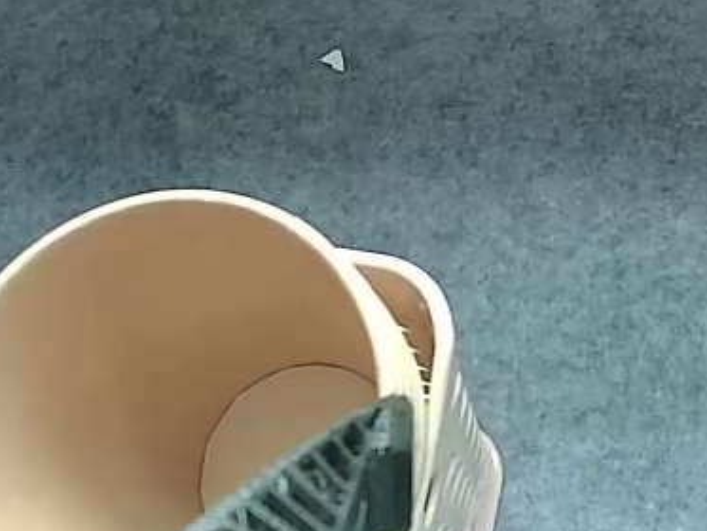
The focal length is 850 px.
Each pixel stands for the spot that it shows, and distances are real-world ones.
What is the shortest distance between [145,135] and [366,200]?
10.4 centimetres

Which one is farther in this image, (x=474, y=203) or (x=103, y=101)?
(x=103, y=101)

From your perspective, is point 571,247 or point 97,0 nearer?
point 571,247

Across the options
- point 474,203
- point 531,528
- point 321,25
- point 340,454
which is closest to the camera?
point 340,454

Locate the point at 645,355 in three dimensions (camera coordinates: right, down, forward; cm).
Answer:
(10.7, 3.3, 30.5)

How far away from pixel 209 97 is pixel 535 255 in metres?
0.161

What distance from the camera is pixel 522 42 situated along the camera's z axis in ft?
1.186

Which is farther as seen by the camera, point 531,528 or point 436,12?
point 436,12

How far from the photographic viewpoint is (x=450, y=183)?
0.346 metres

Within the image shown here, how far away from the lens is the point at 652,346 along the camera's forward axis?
0.306 meters

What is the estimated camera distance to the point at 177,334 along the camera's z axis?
0.178 metres

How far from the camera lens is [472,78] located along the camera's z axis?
1.184 ft

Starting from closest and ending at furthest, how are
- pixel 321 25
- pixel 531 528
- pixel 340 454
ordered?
pixel 340 454, pixel 531 528, pixel 321 25

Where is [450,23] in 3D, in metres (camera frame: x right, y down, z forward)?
(0.042, -0.106, 0.372)

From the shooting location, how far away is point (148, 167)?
14.93 inches

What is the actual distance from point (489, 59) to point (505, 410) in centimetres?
15.1

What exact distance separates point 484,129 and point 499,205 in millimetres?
35

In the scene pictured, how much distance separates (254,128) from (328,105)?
33 mm

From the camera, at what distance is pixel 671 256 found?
1.035 ft

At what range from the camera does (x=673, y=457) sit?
29.1 centimetres

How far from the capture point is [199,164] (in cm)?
37.4

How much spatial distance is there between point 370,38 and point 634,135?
123 millimetres

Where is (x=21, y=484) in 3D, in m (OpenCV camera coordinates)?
(-0.054, 0.036, 0.151)
